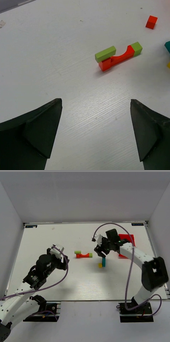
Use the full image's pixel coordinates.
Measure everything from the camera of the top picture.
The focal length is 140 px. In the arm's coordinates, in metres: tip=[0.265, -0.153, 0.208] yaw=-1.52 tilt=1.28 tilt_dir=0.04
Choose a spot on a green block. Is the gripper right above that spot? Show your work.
Green block: at (105, 53)
Going straight down, the gripper lands at: (98, 125)
Gap right in the image ≈ 0.017 m
Gap up in the image ≈ 0.149 m
Image right, in the arm's axes = (cos(yaw), sin(yaw)) = (cos(-1.52), sin(-1.52)) = (0.051, -0.999)
Image up, in the arm's axes = (-sin(yaw), cos(yaw)) = (0.999, 0.051)
Move = gap right * image right + gap up * image up = 0.017 * (0.051, -0.999) + 0.149 * (0.999, 0.051) = (0.150, -0.009) m
New position = tip + move = (0.265, -0.153) + (0.150, -0.009) = (0.415, -0.162) m
Distance to move = sqrt(0.150^2 + (-0.009)^2) = 0.150 m
Lined up (within 0.02 m)? 0.150 >= 0.02, so no
